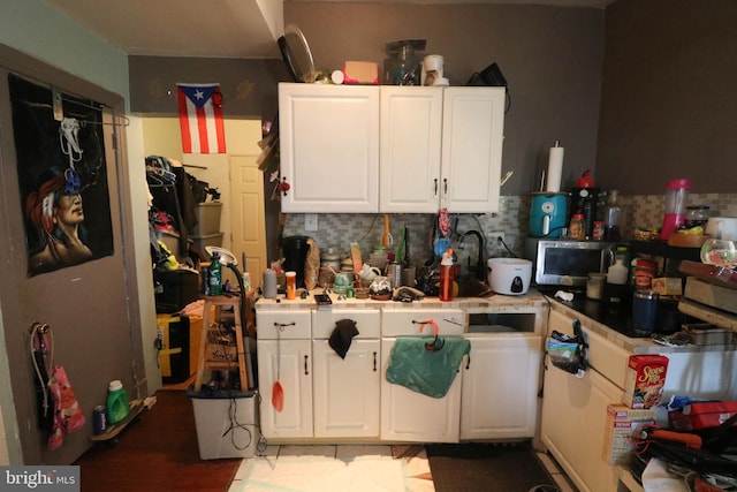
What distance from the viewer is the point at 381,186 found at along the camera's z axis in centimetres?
219

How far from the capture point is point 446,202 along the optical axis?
2.22 metres

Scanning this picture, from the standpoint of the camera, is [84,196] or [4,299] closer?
[4,299]

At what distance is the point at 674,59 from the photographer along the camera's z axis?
6.27 feet

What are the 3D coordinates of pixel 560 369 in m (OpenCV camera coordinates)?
(1.02, 0.65, 1.86)

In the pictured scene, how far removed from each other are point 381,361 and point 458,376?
47 cm

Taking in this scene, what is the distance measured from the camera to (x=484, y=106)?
2.15m

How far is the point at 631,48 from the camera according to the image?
219 centimetres

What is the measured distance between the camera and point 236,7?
179 centimetres

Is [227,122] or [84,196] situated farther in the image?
[227,122]

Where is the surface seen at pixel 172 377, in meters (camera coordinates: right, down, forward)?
(-1.63, 1.09, 2.90)

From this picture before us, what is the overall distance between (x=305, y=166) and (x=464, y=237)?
1227 millimetres

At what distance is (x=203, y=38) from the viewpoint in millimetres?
2141

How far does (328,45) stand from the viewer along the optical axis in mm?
2369

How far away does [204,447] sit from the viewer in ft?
6.71

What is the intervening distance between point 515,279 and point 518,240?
56 cm

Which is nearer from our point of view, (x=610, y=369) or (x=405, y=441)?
(x=610, y=369)

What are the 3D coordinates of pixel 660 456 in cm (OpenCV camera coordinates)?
(112, 81, 134)

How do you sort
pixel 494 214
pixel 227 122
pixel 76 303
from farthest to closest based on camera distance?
pixel 227 122
pixel 494 214
pixel 76 303

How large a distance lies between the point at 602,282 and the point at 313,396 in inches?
71.1

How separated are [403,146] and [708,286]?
5.10 ft

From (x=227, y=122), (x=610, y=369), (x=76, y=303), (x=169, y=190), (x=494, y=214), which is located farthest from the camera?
(x=227, y=122)

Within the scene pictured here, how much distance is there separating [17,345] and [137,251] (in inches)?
38.5
